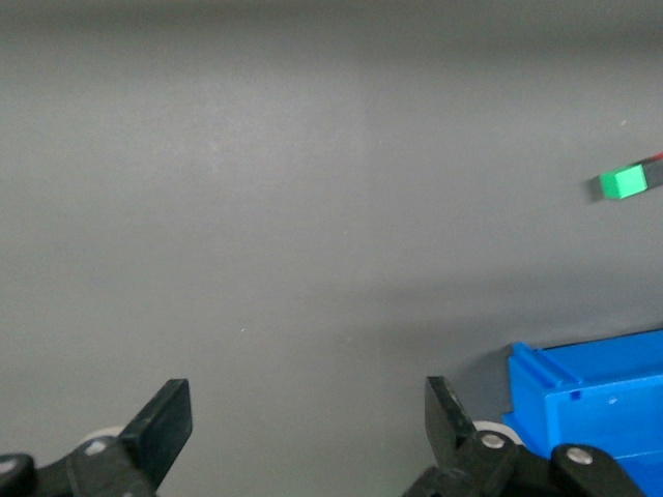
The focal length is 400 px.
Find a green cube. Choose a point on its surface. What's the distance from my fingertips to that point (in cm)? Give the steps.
Where the fingertips would meet: pixel (309, 404), depth ≈ 16.4 cm
Green cube: pixel (625, 181), depth ≈ 53.8 cm
Forward = object depth - fingertip depth = 53.8 - 16.4 = 37.4 cm
Right of the fingertips ≈ 40.3 cm
Down from the fingertips ≈ -15.9 cm
Straight-line distance = sqrt(forward^2 + right^2 + down^2) = sqrt(37.4^2 + 40.3^2 + (-15.9)^2) = 57.2 cm
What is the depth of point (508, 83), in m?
0.55
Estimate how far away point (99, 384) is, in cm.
60.9
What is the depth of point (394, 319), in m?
0.60
